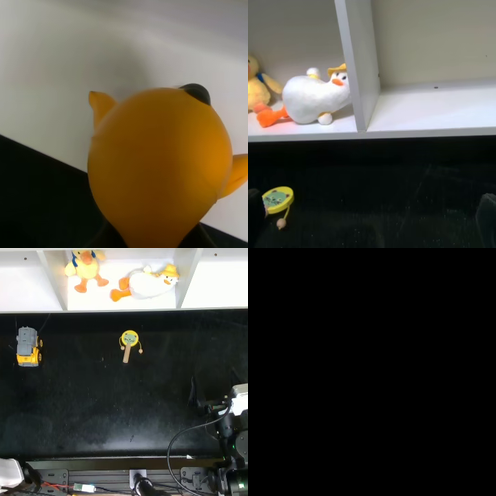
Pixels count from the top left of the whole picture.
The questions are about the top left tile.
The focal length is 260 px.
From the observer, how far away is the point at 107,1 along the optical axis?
0.826 ft

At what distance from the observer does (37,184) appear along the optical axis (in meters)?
0.296

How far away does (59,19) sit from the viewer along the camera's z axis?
252 millimetres

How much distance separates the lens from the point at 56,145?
0.689 feet

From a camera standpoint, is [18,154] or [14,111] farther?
[18,154]

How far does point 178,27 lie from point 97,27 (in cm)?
7.4

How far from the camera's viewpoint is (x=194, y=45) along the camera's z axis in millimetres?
224

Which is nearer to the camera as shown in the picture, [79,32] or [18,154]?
[79,32]

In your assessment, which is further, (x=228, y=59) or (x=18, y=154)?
(x=18, y=154)

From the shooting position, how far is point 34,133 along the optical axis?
216 mm

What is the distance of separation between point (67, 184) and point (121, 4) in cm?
19.5

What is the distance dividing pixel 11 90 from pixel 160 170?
200mm

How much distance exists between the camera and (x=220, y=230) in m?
0.177

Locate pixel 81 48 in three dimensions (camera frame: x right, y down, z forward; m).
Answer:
(-0.037, -0.067, 0.237)

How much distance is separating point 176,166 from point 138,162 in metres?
0.010

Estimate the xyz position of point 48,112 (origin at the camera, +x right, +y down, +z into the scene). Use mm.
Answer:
(-62, -10, 221)

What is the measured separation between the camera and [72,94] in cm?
22.4
